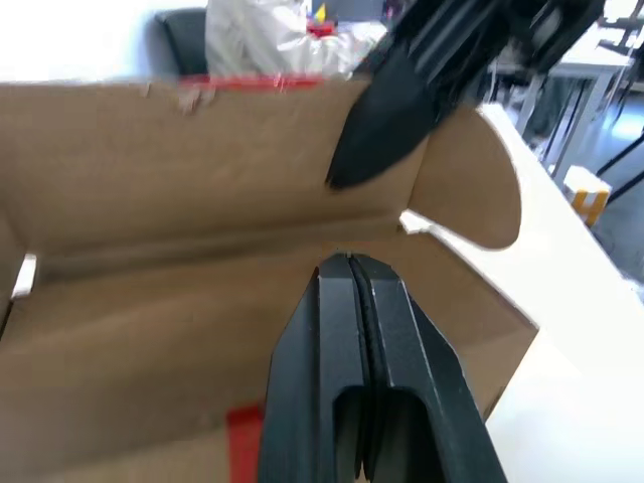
> I'd like the distance from the camera to the point at (161, 219). I need it in millimetres.
135 millimeters
> Tell me how far into the scene the point at (51, 316) sits, measured from the camera. I need it in millimetres.
122 millimeters
> How far off is the point at (161, 219) from the point at (51, 316), in millimetres?
45 millimeters
